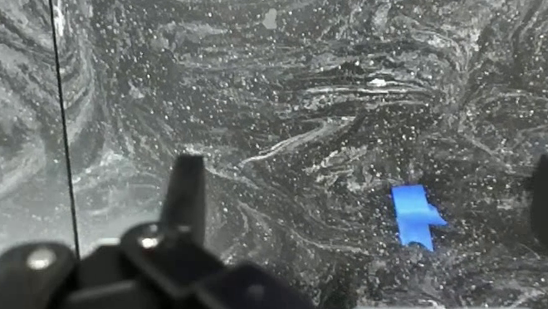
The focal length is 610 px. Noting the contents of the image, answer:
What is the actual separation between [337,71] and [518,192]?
0.581 ft

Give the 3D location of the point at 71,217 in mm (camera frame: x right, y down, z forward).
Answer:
(-172, 53, 516)

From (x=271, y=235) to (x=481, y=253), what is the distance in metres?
0.173

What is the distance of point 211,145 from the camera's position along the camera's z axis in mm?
505

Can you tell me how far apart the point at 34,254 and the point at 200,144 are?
0.401 m

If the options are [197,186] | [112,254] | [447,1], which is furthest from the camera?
[447,1]

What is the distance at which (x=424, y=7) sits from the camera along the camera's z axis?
48.6 cm

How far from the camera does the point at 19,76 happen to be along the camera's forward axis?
1.658 ft

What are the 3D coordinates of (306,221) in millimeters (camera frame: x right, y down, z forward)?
(27, 55, 514)

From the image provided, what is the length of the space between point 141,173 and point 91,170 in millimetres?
43

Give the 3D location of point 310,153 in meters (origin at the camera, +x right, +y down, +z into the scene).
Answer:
(0.030, -0.001, 0.505)

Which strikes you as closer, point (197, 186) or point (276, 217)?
point (197, 186)

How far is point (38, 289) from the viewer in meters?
0.099

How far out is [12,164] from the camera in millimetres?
515

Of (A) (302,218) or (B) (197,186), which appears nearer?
(B) (197,186)

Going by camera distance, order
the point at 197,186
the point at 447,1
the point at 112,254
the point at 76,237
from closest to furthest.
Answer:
the point at 112,254, the point at 197,186, the point at 447,1, the point at 76,237

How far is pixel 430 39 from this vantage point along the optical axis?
19.27 inches

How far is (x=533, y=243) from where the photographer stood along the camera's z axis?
1.680 ft

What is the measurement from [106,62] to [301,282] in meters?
0.246

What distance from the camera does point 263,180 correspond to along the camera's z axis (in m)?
0.509

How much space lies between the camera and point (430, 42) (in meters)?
0.490

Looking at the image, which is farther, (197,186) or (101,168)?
(101,168)

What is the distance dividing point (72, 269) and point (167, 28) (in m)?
0.410
